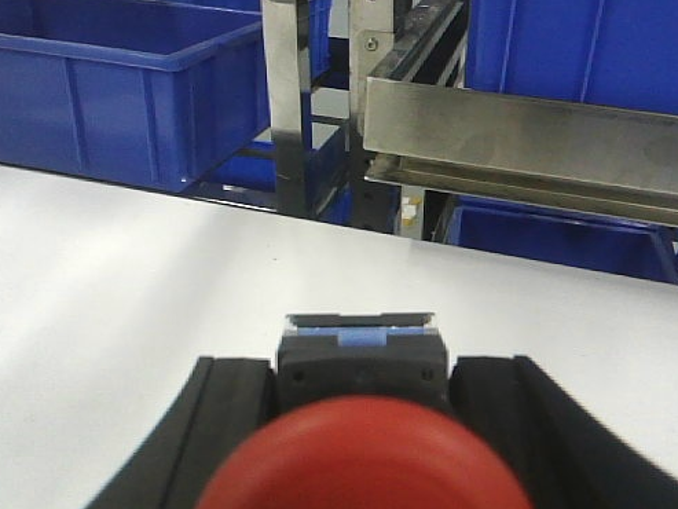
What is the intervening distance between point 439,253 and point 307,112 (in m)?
0.231

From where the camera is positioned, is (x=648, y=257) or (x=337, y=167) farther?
(x=648, y=257)

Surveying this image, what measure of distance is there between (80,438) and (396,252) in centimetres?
32.7

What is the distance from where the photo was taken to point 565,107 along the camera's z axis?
553 millimetres

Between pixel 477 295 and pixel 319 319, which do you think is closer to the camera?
pixel 319 319

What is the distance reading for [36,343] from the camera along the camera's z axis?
60.0cm

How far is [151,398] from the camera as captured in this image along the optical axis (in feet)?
1.812

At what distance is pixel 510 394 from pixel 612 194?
21.38 inches

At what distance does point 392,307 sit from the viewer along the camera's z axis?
2.045ft

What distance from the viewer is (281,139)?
0.777 m

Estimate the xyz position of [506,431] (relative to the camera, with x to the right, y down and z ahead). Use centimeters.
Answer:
(2.5, 2.6, 10.0)

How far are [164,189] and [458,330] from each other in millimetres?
435

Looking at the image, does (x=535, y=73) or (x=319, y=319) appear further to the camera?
(x=535, y=73)

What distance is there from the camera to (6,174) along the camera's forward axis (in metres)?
0.792

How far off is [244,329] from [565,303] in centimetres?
29.3

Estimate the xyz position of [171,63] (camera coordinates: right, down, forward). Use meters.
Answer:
(-0.186, -0.212, 0.756)

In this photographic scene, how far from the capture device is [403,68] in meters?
0.641

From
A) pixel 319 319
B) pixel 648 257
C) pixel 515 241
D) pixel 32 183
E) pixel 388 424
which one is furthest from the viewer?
pixel 515 241

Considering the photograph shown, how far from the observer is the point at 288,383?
0.112m

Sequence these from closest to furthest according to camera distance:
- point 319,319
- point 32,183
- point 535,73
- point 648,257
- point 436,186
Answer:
point 319,319, point 535,73, point 436,186, point 32,183, point 648,257

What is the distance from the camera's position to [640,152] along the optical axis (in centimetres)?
55.3

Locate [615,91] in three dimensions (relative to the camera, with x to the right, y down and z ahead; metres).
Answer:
(0.228, -0.135, 0.551)

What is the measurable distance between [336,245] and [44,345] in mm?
279
